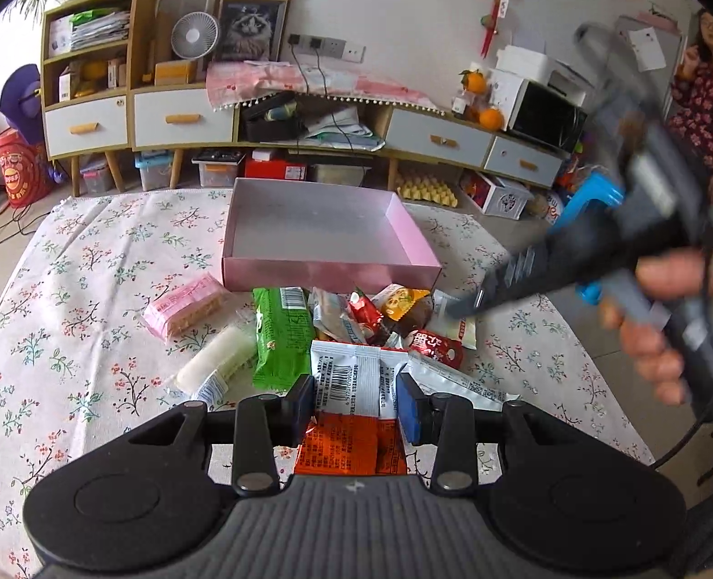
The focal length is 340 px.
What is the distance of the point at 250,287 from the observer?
0.356 meters

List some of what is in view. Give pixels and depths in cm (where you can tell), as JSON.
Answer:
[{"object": "pink wafer pack", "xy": [183, 303], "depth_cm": 29.2}, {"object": "silver packet", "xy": [452, 383]}, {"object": "blue stool", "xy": [597, 188], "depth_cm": 108.7}, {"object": "empty pink box", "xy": [330, 272], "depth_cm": 36.7}, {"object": "green packet", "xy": [281, 335], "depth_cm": 26.9}, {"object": "orange-and-white snack packet", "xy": [353, 381], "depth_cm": 14.4}]

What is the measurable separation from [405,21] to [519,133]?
695mm

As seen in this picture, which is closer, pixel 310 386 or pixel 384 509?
pixel 384 509

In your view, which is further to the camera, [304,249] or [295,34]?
[295,34]

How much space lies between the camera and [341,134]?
1.113 meters

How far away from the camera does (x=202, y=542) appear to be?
3.9 cm

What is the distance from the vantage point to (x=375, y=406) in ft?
0.448

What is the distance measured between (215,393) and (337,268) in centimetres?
18.3

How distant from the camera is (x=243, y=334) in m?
0.296

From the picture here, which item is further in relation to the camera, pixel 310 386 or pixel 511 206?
pixel 511 206

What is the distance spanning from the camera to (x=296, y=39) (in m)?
1.044

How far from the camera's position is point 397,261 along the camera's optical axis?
1.533 feet

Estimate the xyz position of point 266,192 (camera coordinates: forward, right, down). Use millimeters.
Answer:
(486, -136, -147)

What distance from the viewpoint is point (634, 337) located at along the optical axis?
137 millimetres

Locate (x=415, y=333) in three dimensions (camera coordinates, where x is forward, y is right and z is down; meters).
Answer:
(0.327, 0.058, 0.043)

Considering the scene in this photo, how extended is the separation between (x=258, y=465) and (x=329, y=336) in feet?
0.687

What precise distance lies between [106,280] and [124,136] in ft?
3.082
